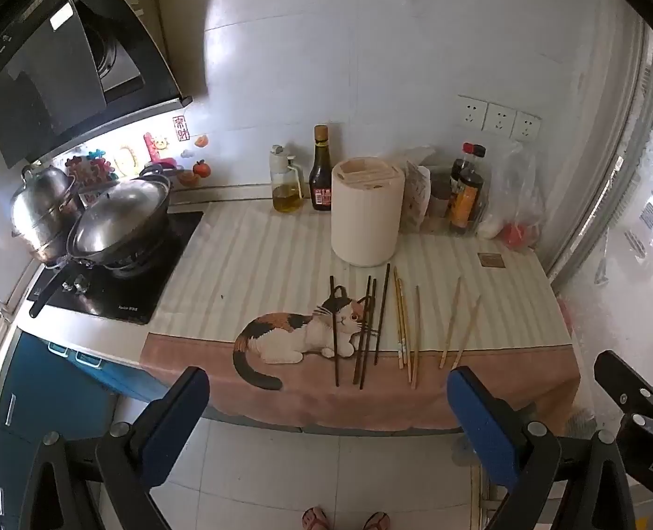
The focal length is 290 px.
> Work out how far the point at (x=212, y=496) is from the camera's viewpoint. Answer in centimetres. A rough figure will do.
84 cm
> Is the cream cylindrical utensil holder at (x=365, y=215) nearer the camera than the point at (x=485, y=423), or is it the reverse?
the point at (x=485, y=423)
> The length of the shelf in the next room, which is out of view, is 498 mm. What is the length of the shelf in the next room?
The shelf in the next room is 498 mm long.
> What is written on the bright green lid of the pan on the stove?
The pan's lid is not green; it is a shiny silver metal colour.
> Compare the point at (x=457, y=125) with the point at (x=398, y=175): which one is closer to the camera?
the point at (x=398, y=175)
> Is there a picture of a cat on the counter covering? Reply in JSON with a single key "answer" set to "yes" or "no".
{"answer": "yes"}
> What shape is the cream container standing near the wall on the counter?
It is roughly cylindrical.
